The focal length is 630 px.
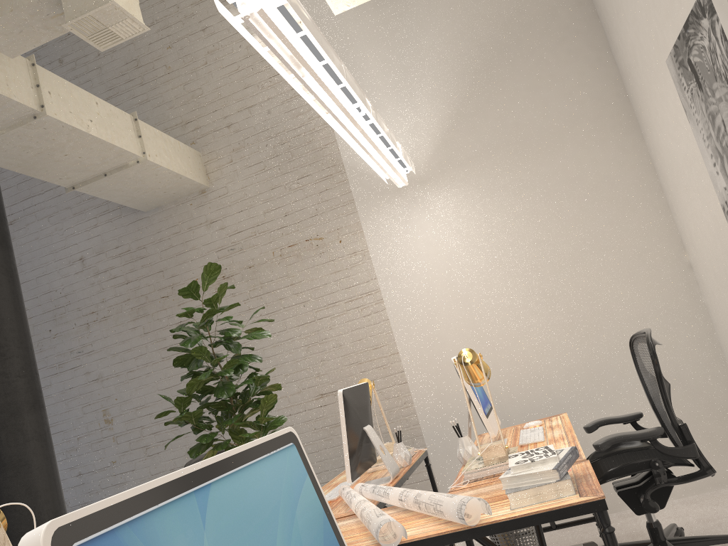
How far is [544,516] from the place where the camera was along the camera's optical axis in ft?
5.94

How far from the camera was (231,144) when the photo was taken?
4904mm

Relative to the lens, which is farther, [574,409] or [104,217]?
[104,217]

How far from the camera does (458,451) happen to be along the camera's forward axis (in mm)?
2862

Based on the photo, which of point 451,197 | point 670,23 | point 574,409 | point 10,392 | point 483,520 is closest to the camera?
point 483,520

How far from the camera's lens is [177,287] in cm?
493

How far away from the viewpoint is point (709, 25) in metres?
2.48

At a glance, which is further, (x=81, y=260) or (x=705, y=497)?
(x=81, y=260)

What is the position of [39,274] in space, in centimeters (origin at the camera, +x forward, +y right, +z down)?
(528, -272, -7)

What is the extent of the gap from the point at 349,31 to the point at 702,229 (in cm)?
282

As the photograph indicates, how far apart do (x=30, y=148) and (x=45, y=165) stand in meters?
0.26

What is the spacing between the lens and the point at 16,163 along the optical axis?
3.69 m

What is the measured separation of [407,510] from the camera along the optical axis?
2308 mm

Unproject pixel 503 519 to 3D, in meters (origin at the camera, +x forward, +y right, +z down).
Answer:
(1.84, 0.41, 0.69)

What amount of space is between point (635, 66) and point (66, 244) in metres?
4.46

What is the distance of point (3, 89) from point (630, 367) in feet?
12.7

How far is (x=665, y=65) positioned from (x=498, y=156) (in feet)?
4.24

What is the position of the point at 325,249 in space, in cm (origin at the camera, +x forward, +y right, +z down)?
(464, -29, -25)

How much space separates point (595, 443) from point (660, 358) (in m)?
1.51

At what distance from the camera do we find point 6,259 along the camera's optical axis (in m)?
3.98

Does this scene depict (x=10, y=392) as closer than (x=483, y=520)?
No

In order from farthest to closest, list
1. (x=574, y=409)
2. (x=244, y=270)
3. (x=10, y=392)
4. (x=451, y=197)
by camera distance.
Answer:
(x=244, y=270) → (x=451, y=197) → (x=574, y=409) → (x=10, y=392)

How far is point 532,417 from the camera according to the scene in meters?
4.18
